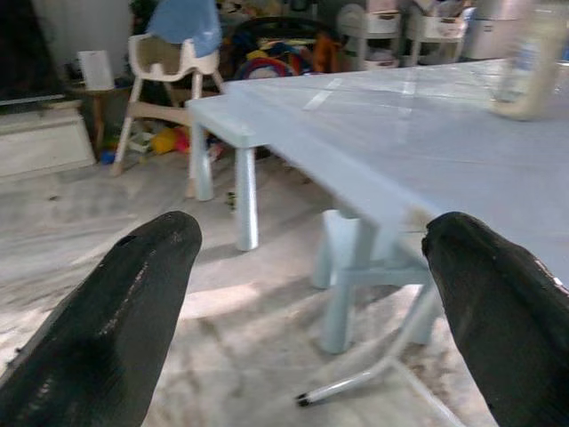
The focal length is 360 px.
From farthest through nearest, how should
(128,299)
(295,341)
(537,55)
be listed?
(295,341)
(537,55)
(128,299)

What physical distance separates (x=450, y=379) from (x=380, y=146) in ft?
2.648

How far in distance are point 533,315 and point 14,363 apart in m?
0.086

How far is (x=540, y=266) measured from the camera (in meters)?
0.071

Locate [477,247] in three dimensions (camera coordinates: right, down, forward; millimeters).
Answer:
(43, 9, 80)

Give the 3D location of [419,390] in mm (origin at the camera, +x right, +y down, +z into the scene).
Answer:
(312, 422, 831)

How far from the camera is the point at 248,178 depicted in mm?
1194

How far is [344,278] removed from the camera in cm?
85.3

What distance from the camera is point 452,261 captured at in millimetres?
89

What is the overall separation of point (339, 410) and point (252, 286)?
0.467 metres

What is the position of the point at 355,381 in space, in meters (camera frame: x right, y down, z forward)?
(0.168, 0.410, 0.854)

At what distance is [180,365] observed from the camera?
37.02 inches

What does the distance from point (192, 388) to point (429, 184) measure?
2.757ft

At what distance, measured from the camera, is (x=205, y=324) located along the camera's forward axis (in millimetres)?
1052

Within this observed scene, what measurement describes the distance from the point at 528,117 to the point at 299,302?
2.794 ft

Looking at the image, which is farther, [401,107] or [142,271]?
[401,107]

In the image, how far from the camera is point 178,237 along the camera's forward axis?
0.288 ft

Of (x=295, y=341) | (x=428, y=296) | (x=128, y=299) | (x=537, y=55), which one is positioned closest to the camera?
(x=128, y=299)

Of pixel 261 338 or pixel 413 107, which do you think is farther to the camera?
pixel 261 338

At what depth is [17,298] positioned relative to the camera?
1.139 meters

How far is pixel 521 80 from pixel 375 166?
0.782 feet

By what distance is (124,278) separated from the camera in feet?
0.216
